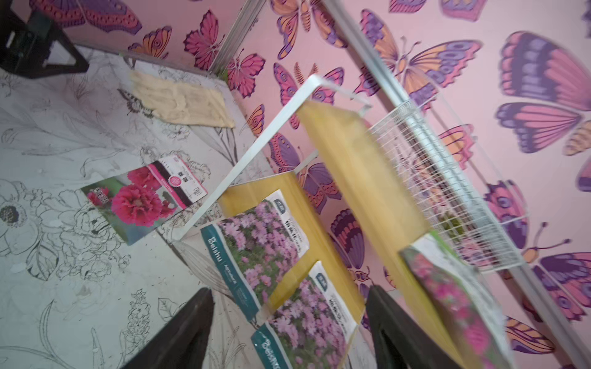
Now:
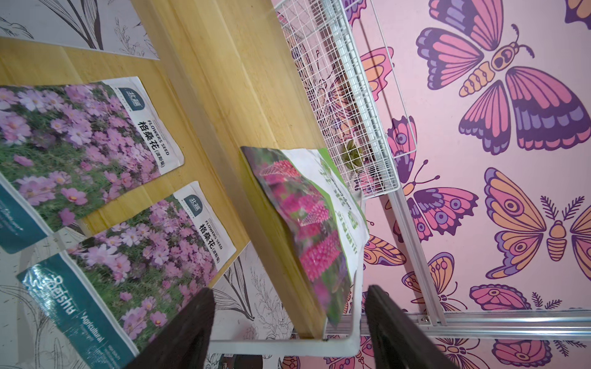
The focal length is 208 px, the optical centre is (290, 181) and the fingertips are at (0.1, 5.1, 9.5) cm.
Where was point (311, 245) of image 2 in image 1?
[467, 326]
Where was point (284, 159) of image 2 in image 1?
[418, 252]
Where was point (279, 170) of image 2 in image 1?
[420, 263]
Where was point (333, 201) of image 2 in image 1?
[465, 284]
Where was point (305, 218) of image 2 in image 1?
[453, 303]
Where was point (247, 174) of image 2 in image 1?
[406, 272]
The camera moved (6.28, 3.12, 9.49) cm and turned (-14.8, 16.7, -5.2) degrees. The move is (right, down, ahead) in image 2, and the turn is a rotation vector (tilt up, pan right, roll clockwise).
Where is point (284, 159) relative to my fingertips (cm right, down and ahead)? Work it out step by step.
Match in image 1: (418, 252)
Lens distortion: small
Without the rotation = (418, 252) rotated by (14.8, -16.7, 5.2) degrees = (338, 198)
Shift in x = 338 - 284 = 54 px
Pixels from centre = 338 - 290 = 48 px
Depth = (focal length · move right - pixels from centre · move ahead) / shift = (208 · 6.28 - 48 · 9.49) / 54 = (1306.24 - 455.52) / 54 = 850.72 / 54 = 15.8 cm
Right of the camera = (x - centre x) · depth / focal length = (284 - 290) · 15.8 / 208 = -0.5 cm
Down from the camera = (y - centre y) · depth / focal length = (159 - 181) · 15.8 / 208 = -1.7 cm
From the fingertips = (right, down, depth) - fingertips = (-0.5, -1.7, 15.8) - (0.1, 5.1, 9.5) = (-0.6, -6.8, 6.3) cm
If I closed now, would that point be between the fingertips? no
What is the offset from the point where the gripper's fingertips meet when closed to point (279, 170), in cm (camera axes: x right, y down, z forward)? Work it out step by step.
Match in image 1: (420, 263)
Lens distortion: small
Without the rotation = (420, 263) rotated by (14.8, -16.7, 5.2) degrees = (337, 206)
Shift in x = 337 - 279 = 58 px
Pixels from centre = 337 - 290 = 47 px
Depth = (focal length · move right - pixels from centre · move ahead) / shift = (208 · 6.28 - 47 · 9.49) / 58 = (1306.24 - 446.03) / 58 = 860.21 / 58 = 14.8 cm
Right of the camera = (x - centre x) · depth / focal length = (279 - 290) · 14.8 / 208 = -0.8 cm
Down from the camera = (y - centre y) · depth / focal length = (170 - 181) · 14.8 / 208 = -0.8 cm
From the fingertips = (right, down, depth) - fingertips = (-0.8, -0.8, 14.8) - (0.1, 5.1, 9.5) = (-0.9, -5.9, 5.3) cm
If I closed now, would that point be between the fingertips? no
